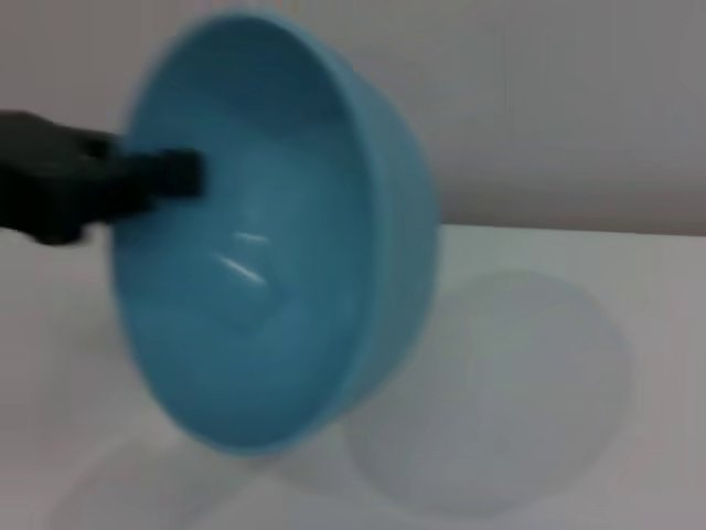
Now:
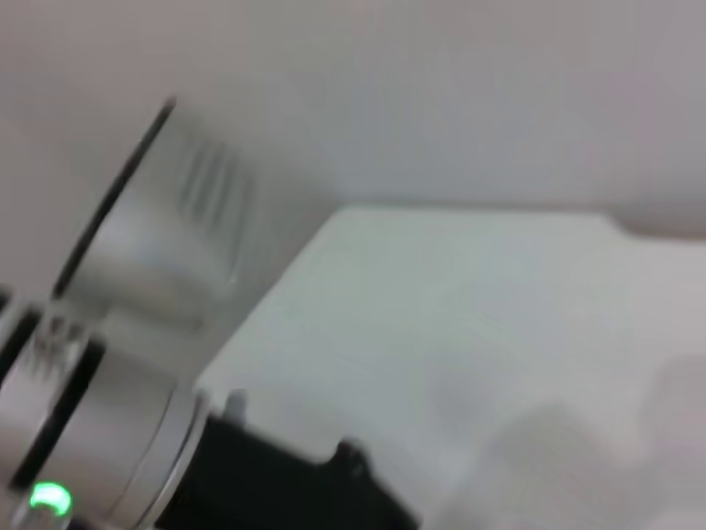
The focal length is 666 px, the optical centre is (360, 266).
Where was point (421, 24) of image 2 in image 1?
out of view
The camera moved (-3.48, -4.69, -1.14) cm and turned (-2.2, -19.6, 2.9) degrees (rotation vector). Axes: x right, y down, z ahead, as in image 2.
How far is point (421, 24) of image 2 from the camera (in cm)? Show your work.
Same point in image 1: out of view, so can't triangulate
Depth ~ 51.6 cm
